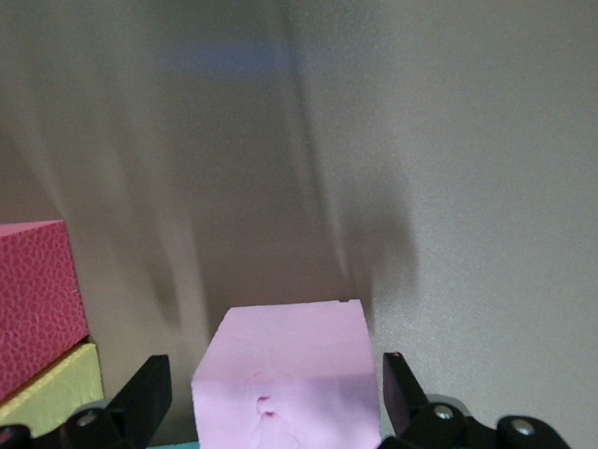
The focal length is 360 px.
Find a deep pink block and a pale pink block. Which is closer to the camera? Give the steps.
Deep pink block: pixel (33, 295), depth: about 15.3 cm
Pale pink block: pixel (285, 369), depth: about 12.2 cm
Compare the depths: 12.2 < 15.3
Closer: pale pink block
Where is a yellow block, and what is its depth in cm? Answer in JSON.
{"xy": [51, 387], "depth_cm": 15.4}
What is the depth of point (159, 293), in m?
0.18
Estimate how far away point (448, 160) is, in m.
0.16
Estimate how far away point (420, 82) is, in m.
0.15
